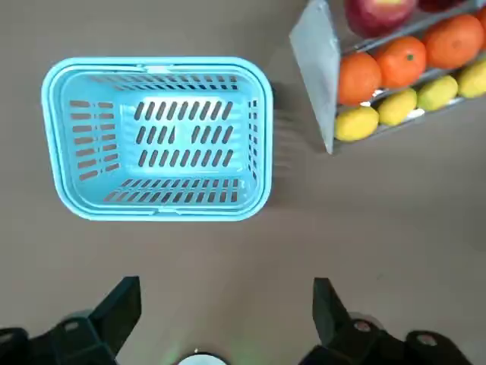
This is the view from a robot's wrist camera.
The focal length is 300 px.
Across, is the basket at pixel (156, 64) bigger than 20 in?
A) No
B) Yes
A) No
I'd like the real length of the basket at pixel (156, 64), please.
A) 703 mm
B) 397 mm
B) 397 mm
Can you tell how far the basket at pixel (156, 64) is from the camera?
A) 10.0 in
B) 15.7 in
B) 15.7 in
